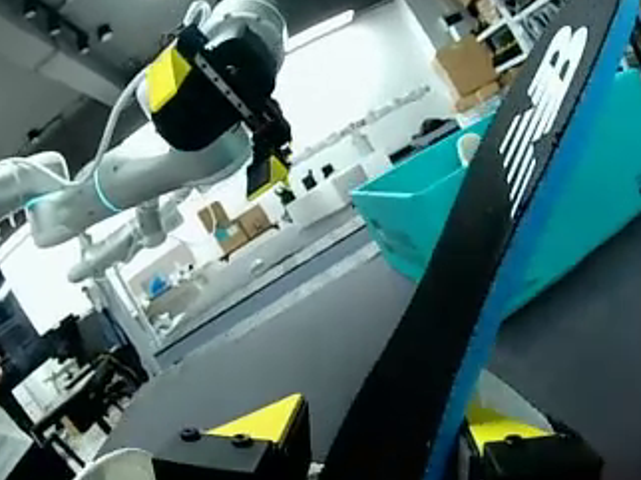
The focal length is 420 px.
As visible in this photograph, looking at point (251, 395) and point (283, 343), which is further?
point (283, 343)

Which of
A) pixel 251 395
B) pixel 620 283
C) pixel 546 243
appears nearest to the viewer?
pixel 620 283

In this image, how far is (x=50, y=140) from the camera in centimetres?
451.1

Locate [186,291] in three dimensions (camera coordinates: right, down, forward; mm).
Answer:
(-1475, 552, 4387)

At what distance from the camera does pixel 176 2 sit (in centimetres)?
372.8

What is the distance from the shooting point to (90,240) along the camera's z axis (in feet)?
5.958

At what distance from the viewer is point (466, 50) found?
2431 mm

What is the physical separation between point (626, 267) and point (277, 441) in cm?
33.3

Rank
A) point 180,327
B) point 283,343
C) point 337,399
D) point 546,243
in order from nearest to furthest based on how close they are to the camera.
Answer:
point 546,243 < point 337,399 < point 283,343 < point 180,327

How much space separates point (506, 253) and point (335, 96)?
189.92 inches

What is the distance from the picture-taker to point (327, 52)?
4.593m

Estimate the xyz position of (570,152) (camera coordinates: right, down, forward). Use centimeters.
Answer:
(5.1, -1.9, 7.4)

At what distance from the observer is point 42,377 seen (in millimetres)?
4489

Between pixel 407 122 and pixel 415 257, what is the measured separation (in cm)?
437.6

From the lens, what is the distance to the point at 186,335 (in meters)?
1.264

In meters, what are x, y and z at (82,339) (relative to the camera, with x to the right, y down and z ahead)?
(-1.343, 0.536, 2.021)

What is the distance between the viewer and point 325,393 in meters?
0.416

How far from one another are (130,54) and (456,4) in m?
3.962

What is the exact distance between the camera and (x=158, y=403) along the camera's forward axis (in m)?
0.728

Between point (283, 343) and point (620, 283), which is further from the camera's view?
point (283, 343)

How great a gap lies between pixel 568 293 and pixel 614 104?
0.199 meters

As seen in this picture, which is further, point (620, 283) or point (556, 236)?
point (556, 236)

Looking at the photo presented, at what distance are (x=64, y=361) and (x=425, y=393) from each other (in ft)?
18.818
